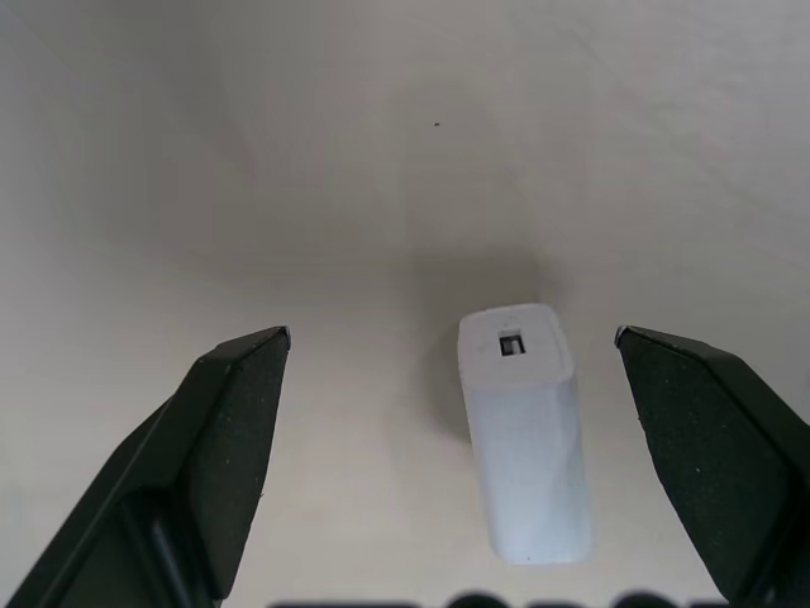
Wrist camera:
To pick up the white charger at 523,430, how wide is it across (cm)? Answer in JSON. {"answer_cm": 2.2}
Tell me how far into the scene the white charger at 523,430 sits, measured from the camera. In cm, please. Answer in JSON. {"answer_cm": 9.8}
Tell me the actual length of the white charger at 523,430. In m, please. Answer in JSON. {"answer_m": 0.057}
